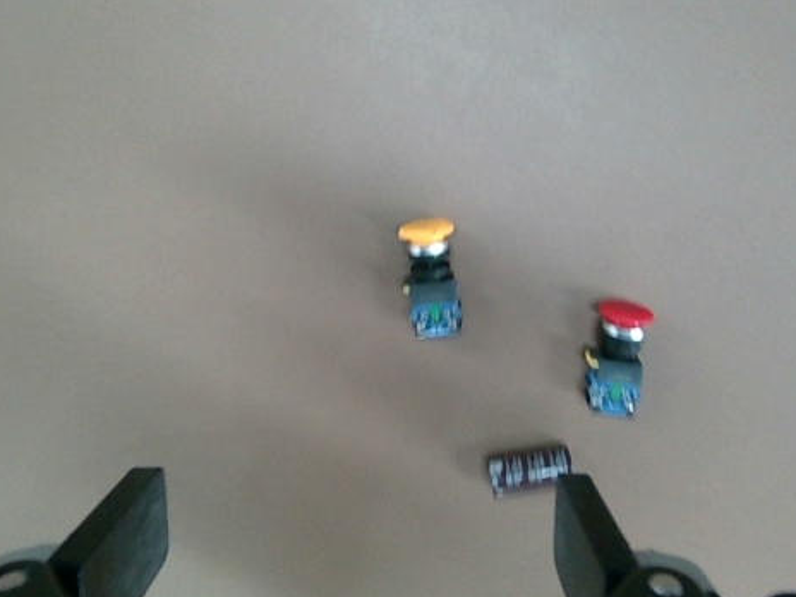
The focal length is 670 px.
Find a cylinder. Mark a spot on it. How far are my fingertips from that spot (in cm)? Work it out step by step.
Where the fingertips would meet: at (367, 489), depth ≈ 16.4 cm
Cylinder: at (530, 470), depth ≈ 49.3 cm
Ahead = object depth - fingertip depth = 49.3 - 16.4 = 32.9 cm
Right of the fingertips ≈ 10.0 cm
Down from the fingertips ≈ 10.6 cm
Straight-line distance = sqrt(ahead^2 + right^2 + down^2) = sqrt(32.9^2 + 10.0^2 + 10.6^2) = 36.0 cm
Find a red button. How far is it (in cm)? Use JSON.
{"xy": [620, 357], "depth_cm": 47.4}
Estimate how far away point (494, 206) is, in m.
0.485
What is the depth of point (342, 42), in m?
0.470
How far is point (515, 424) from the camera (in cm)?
51.3
